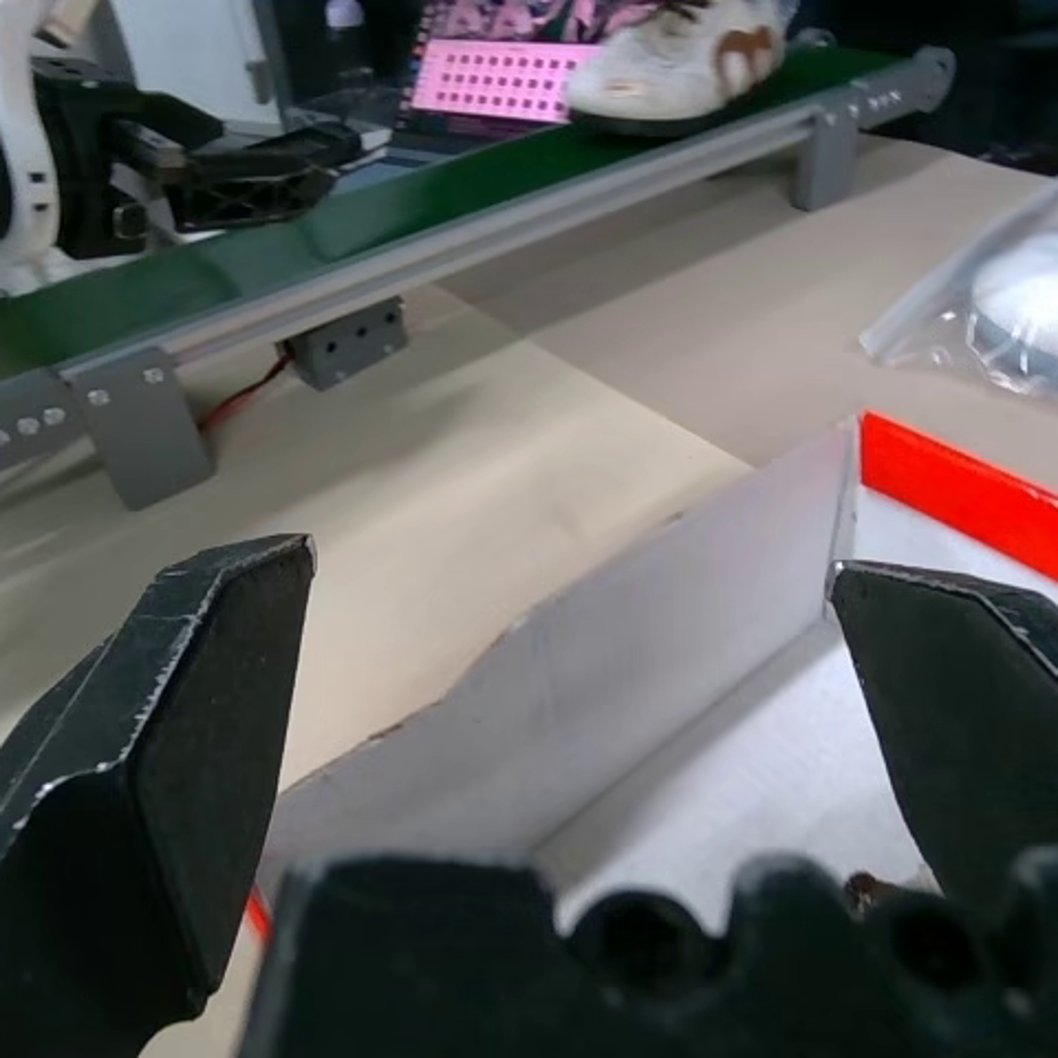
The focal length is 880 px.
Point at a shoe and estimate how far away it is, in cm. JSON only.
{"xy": [668, 76], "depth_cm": 47.7}
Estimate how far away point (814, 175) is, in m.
0.54
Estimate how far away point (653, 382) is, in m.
0.42
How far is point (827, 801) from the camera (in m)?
0.24
